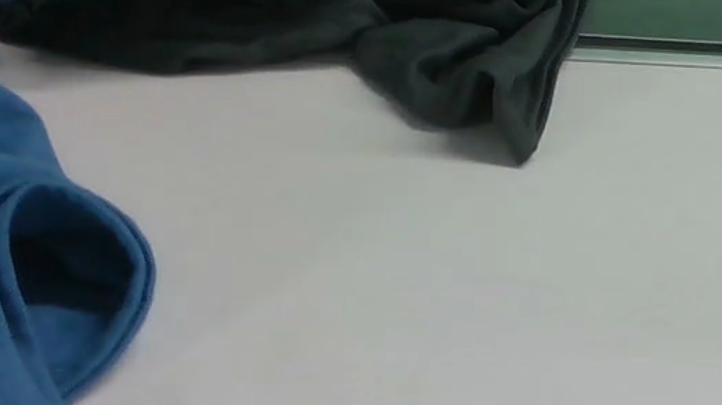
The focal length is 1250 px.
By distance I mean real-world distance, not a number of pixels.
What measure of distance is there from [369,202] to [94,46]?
0.140 m

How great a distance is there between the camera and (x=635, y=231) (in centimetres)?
41.5

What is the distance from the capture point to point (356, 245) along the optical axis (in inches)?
15.96

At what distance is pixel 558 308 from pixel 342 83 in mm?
158

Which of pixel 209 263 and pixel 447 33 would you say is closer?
pixel 209 263

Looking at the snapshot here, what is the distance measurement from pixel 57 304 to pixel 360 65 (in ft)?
0.609

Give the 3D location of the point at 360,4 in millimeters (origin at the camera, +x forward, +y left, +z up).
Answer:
(505, 0, 79)

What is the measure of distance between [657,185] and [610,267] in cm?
5.8

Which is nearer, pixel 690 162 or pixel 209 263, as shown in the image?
pixel 209 263

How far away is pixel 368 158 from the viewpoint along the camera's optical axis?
0.450 m

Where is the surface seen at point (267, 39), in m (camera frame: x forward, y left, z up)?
(0.503, 0.036, 0.064)

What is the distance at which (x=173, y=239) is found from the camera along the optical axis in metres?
0.407

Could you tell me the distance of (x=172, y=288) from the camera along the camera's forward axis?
0.384 m

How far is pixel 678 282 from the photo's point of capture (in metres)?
0.391

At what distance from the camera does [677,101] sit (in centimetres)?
49.5

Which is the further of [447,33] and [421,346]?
[447,33]

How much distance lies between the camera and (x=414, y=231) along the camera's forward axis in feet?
1.352

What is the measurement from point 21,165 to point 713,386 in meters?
0.201

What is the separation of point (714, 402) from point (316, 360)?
11.4cm

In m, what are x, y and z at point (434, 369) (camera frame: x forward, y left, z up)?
(0.354, -0.021, -0.047)

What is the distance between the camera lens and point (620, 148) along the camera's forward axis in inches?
18.17
